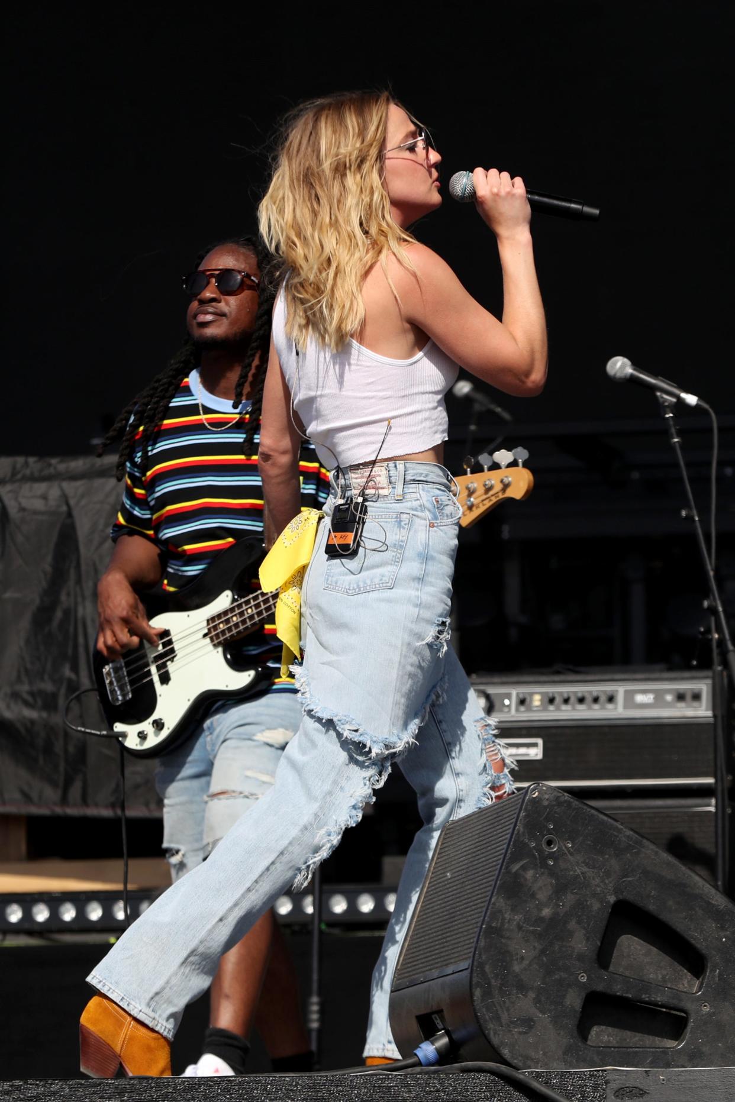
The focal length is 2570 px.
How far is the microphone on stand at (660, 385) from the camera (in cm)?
723.0
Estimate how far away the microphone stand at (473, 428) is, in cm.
959.4
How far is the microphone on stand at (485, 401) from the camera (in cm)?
1018.7
